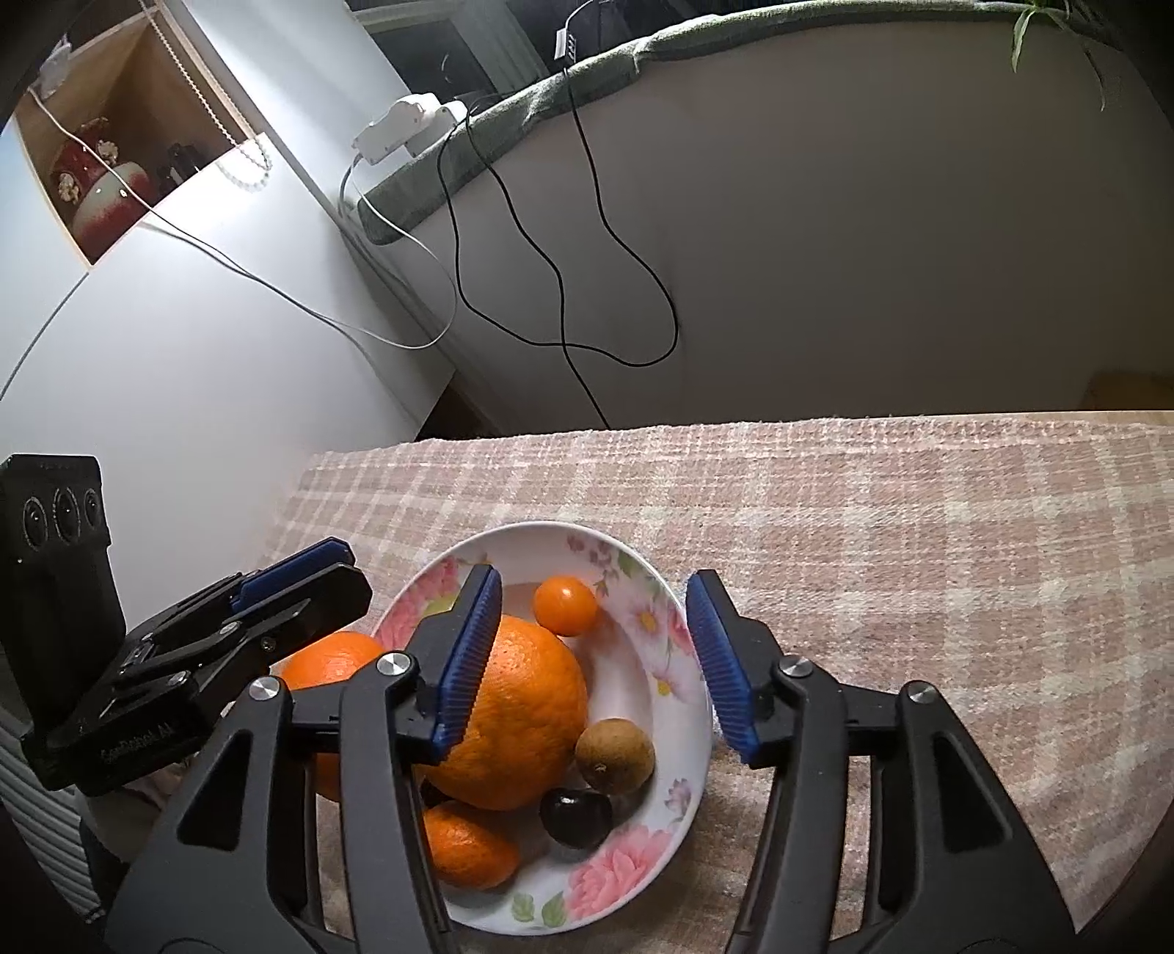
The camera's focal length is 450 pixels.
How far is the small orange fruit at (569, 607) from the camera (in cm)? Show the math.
True span ≈ 2.7 cm
Edge pixels: (535, 590), (596, 621)
Span in the image = √((596 - 535)² + (621 - 590)²) = 68 px
Depth = focal length × true span / span in the image = 450 × 2.7 / 68 = 17.9 cm
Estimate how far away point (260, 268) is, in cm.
42.0
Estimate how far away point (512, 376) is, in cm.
67.1
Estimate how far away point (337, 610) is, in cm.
12.1
